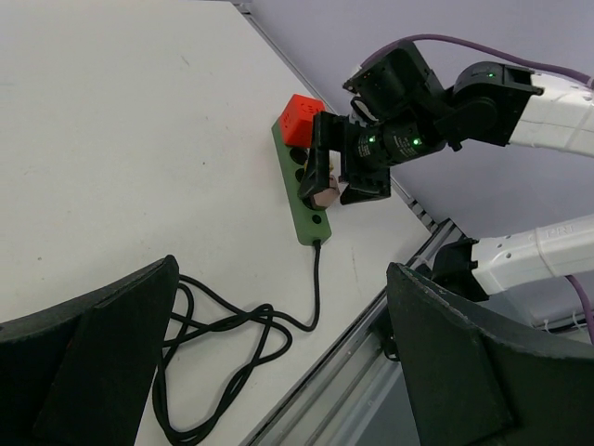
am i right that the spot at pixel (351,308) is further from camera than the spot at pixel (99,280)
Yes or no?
yes
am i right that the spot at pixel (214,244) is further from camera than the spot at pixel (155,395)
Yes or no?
yes
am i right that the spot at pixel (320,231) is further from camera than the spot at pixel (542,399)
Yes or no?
yes
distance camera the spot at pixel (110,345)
That's 0.096 m.
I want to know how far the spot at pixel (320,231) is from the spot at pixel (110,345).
I get 0.467 m.
